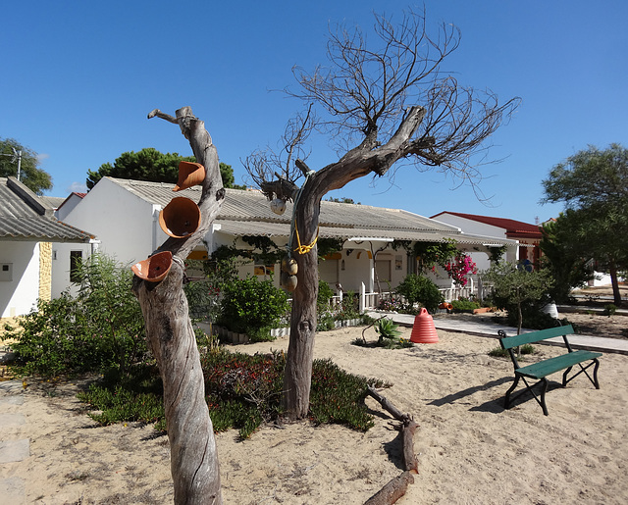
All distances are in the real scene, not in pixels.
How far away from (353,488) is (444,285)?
53.2 feet

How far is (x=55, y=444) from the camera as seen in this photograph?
4523mm

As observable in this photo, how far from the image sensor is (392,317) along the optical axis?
537 inches

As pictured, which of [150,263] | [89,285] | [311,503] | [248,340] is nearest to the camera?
[150,263]

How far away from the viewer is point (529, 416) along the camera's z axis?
5.41m

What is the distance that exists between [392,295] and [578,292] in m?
14.3

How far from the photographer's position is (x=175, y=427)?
8.63 feet

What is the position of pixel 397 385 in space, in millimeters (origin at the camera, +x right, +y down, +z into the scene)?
(1273, 2025, 6719)

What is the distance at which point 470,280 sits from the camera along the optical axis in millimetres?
17516

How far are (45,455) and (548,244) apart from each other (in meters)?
19.0

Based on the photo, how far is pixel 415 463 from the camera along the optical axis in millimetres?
4043

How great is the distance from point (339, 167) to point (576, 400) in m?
4.56

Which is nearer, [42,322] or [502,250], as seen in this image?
[42,322]

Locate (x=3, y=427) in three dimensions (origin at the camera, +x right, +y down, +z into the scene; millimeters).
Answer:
(-3488, 1962, 4973)

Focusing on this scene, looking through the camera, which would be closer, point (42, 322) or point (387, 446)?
point (387, 446)

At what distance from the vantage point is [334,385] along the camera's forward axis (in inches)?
232

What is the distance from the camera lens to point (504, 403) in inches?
227

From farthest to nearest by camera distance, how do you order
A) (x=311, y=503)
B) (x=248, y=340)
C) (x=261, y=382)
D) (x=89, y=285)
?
(x=248, y=340) > (x=89, y=285) > (x=261, y=382) > (x=311, y=503)

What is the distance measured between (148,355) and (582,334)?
10127 mm

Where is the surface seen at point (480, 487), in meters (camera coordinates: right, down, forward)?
(1.41, 1.99, 3.75)

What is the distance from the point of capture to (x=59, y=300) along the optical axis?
7211 millimetres

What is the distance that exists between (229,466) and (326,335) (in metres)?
7.17

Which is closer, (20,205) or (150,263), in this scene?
(150,263)
